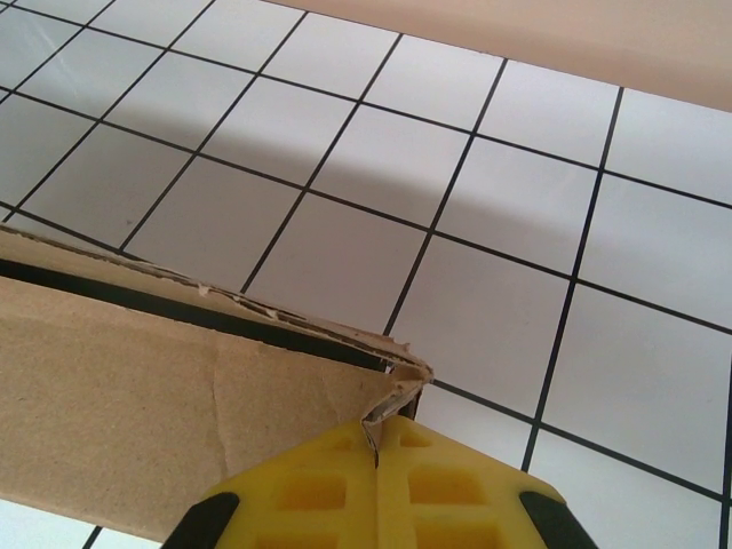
What's the distance to the spot at (291, 16) from the camera position?
Options: 43.9cm | 172.0cm | 86.9cm
Answer:
43.9cm
From where this photo was taken, how far away is the spot at (432, 158)?
Options: 34.9cm | 22.4cm
Answer:
34.9cm
Quick check: how far is the spot at (488, 145) from the spot at (577, 18)?
Options: 13.0cm | 64.1cm | 37.7cm | 22.2cm
Answer:
13.0cm
Given the spot at (87, 40) and the spot at (317, 180), return the one farther from the camera.
Options: the spot at (87, 40) | the spot at (317, 180)
Answer:
the spot at (87, 40)
How far does the spot at (577, 18) lie from the point of view of this shot?
Options: 74.9cm | 36.2cm
Answer:
36.2cm
i need the depth for the spot at (488, 145)
Options: 11.2cm | 19.9cm | 62.8cm | 35.3cm
Answer:
35.3cm
What is the depth value of the spot at (507, 483)?
Options: 11.6cm | 6.5cm | 3.6cm
Answer:
6.5cm
Compute the norm of the vector from the spot at (291, 16) to the spot at (432, 158).
Options: 22.5cm | 34.8cm | 53.9cm
Answer:
22.5cm
